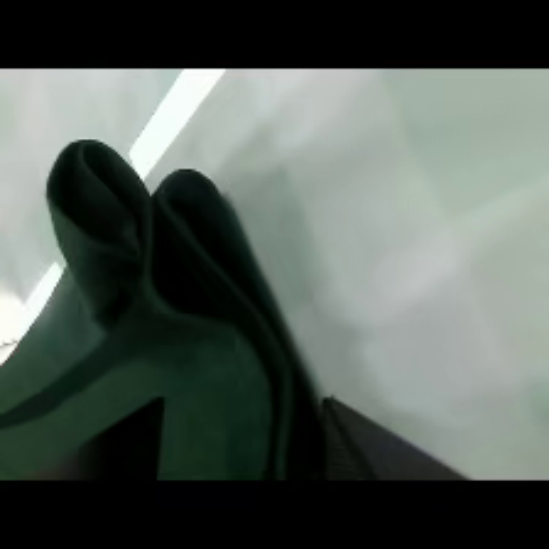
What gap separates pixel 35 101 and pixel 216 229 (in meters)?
0.145

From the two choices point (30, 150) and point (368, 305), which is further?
point (30, 150)

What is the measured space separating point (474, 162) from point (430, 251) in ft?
0.075

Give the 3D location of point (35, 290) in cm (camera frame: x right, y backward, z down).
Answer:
(-12.2, -33.9, -0.9)

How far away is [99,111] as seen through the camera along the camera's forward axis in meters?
0.232

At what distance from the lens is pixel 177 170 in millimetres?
198

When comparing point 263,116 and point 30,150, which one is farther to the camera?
point 30,150

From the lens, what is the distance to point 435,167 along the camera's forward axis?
0.426 feet

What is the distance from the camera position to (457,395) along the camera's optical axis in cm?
14.1

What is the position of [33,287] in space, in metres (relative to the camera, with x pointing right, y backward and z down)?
(-0.124, -0.340, -0.010)

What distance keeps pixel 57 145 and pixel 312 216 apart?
0.159m

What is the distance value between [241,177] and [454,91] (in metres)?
0.074

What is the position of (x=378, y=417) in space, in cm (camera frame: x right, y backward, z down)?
(4.1, -16.3, 3.3)

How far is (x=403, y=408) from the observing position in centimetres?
15.5

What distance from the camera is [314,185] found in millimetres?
158

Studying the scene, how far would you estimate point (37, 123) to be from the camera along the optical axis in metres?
0.275

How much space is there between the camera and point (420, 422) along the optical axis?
0.499 ft

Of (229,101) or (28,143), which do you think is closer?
(229,101)

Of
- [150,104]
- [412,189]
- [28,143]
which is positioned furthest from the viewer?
[28,143]

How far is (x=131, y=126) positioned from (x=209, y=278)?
0.076m

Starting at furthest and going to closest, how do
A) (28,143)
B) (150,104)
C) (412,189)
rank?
(28,143), (150,104), (412,189)

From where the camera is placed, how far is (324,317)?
6.63 inches
